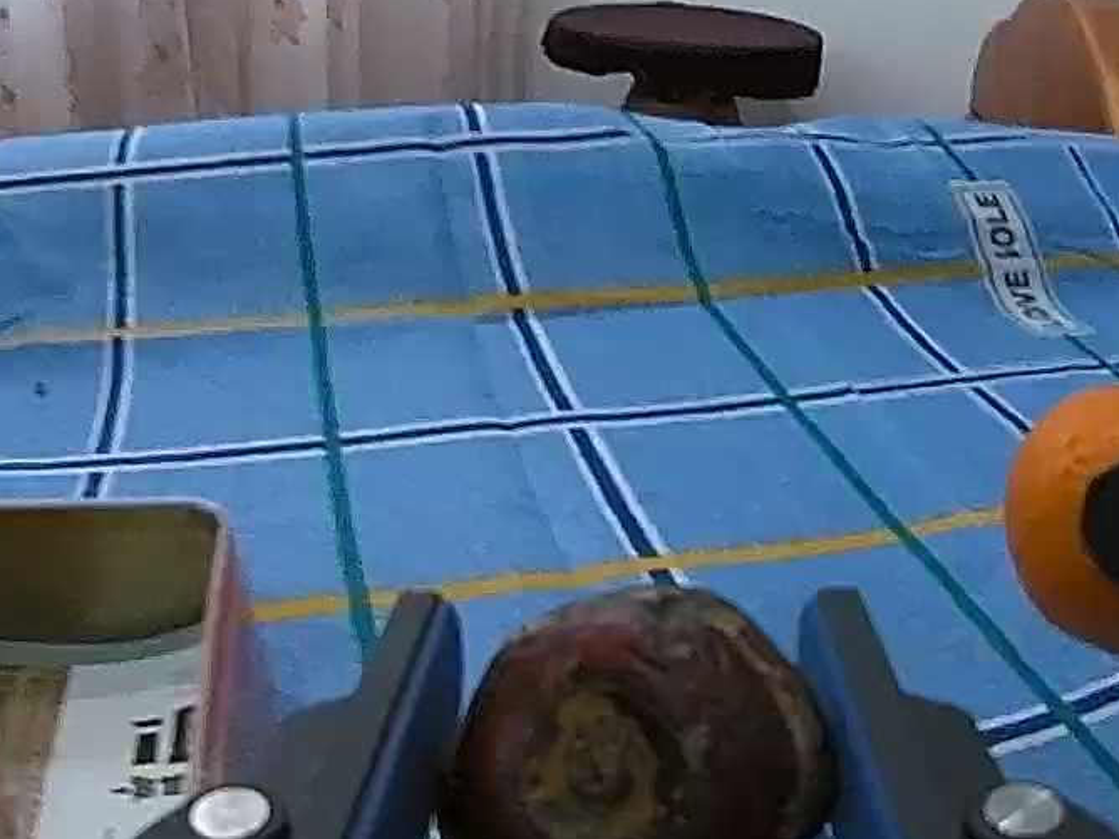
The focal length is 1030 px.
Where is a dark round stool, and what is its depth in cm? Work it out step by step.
Location: (689, 57)
Edge pixels: (541, 43), (819, 77)
Apparent size = √((819 − 541)² + (77 − 43)²) = 280 px
Actual size ≈ 58.5 cm
Depth = focal length × actual size / apparent size = 1030 × 58.5 / 280 = 215.2 cm
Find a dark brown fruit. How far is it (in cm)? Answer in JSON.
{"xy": [642, 767], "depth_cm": 9.3}
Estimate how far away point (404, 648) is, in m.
0.103
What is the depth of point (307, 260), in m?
0.388
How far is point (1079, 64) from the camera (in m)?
1.366
